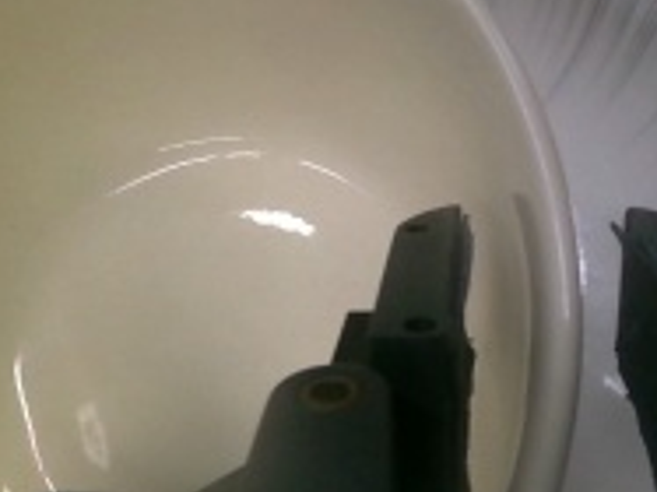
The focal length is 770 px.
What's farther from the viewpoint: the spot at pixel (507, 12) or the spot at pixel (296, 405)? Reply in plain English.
The more distant is the spot at pixel (507, 12).

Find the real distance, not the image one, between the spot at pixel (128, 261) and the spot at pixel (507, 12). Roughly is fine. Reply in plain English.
Close to 90 mm.

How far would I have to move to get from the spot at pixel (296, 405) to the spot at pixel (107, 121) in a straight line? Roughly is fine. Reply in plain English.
I'd say 104 mm.

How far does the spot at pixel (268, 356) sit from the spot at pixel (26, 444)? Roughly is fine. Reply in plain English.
Roughly 48 mm.

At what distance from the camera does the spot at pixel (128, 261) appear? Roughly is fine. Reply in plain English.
Roughly 164 mm from the viewpoint.

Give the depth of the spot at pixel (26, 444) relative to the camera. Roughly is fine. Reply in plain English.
156 mm.

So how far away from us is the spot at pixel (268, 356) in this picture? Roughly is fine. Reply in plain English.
148 mm or so.

